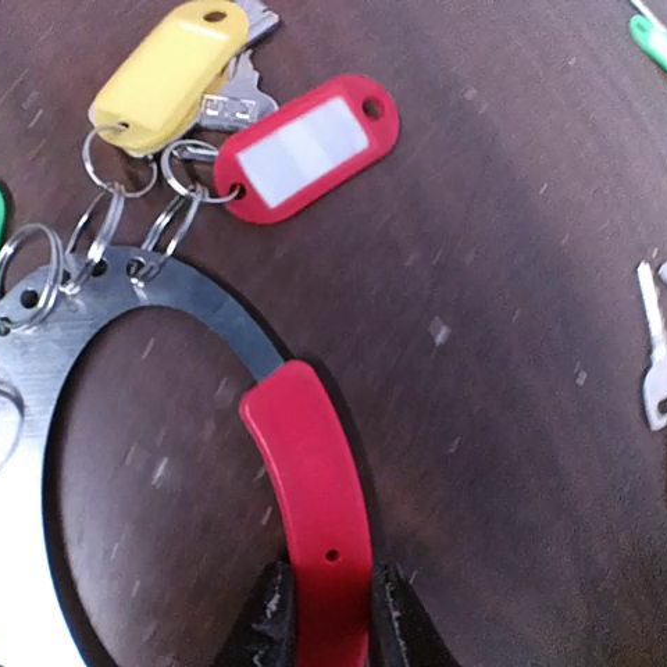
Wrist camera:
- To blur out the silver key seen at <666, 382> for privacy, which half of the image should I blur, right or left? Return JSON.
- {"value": "right"}
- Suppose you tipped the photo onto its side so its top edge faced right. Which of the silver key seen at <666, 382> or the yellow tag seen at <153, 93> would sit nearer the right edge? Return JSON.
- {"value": "the yellow tag"}
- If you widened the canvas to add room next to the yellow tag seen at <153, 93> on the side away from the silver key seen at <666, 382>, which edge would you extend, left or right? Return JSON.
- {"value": "left"}
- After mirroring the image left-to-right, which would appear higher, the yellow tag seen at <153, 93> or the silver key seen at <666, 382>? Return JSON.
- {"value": "the yellow tag"}
